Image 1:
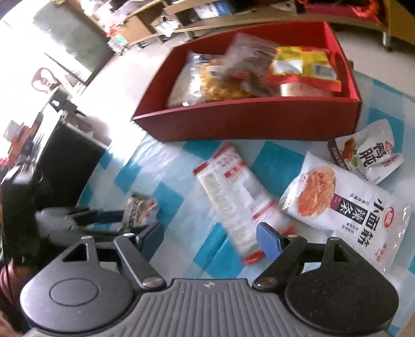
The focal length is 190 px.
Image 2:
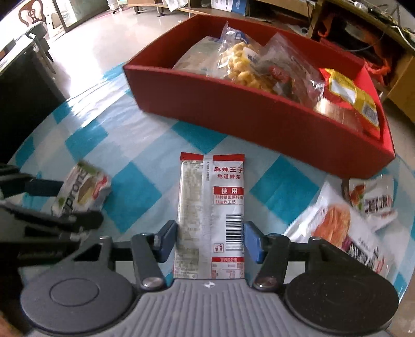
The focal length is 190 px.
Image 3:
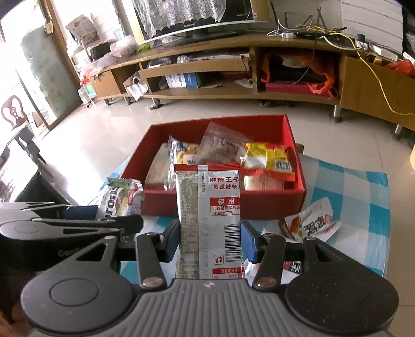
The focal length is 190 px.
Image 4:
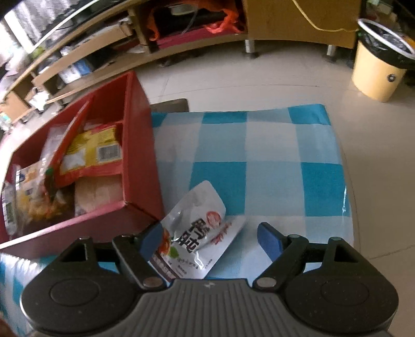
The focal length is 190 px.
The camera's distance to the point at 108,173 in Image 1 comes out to 353 millimetres.
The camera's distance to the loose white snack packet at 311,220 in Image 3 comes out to 242 millimetres.
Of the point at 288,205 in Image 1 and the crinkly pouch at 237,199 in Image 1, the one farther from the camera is the crinkly pouch at 237,199 in Image 1.
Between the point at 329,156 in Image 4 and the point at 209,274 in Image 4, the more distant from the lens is the point at 329,156 in Image 4.
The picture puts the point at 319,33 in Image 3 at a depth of 558 millimetres.
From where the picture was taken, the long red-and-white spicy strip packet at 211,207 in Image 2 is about 146 millimetres away.
